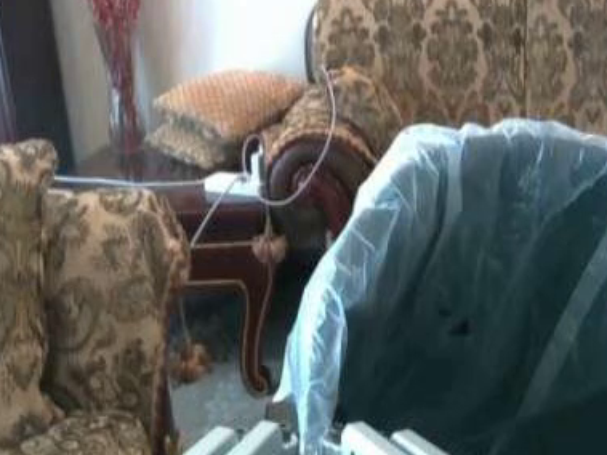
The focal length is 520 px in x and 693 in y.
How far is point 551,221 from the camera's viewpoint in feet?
0.78

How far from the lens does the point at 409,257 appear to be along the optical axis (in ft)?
0.73

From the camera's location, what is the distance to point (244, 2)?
212.9 centimetres

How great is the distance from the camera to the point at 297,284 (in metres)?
1.49

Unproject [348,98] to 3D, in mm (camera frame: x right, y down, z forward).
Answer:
(127, -271, 1476)

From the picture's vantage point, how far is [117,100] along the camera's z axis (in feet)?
6.69

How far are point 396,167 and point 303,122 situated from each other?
1197mm

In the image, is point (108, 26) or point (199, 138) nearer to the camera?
point (199, 138)

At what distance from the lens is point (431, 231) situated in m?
0.23

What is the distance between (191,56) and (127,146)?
1.301 feet

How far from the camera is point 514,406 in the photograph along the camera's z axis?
269mm

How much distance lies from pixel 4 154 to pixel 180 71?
1.37 meters

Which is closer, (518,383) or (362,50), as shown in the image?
(518,383)

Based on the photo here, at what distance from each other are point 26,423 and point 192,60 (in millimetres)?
1593

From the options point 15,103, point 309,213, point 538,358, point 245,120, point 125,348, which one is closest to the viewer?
point 538,358

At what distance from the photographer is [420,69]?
6.012 ft

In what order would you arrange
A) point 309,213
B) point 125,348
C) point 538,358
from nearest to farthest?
point 538,358, point 125,348, point 309,213

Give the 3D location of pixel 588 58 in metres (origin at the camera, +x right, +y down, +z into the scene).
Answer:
(0.968, -0.429, 1.813)

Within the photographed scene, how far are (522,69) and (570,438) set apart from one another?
1.76m

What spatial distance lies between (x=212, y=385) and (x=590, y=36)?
152.9 centimetres

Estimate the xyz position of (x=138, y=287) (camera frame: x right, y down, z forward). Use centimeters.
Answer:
(-28.8, 7.9, 90.1)

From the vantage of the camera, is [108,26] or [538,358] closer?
[538,358]

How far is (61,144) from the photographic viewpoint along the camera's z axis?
2180 millimetres
